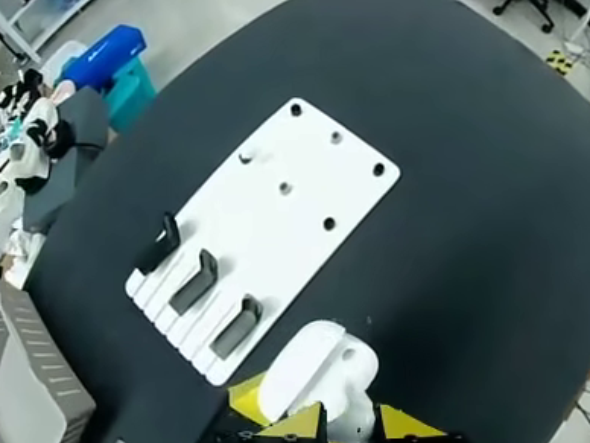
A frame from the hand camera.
For this image, determine the depth of the small white earbud seen at (317, 373). In centimetres, please. Answer in JSON.
Answer:
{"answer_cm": 11.0}
What's nearer the camera in this picture, point (146, 408) or point (123, 198)? Answer in JSON.
Answer:
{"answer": "point (146, 408)"}
How far away from the viewer does point (549, 367) sit? In centimetres, please. Answer in JSON.
Answer:
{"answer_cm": 25.8}
Is point (374, 31) set back farther from the camera than point (323, 285)? Answer in JSON.
Answer:
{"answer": true}
How far into the scene is point (545, 96), counting from the camera? In centimetres, please. Answer in JSON.
Answer:
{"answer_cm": 36.4}
Point (204, 244) — depth? In centimetres, please. Answer in JSON.
Answer:
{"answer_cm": 33.2}
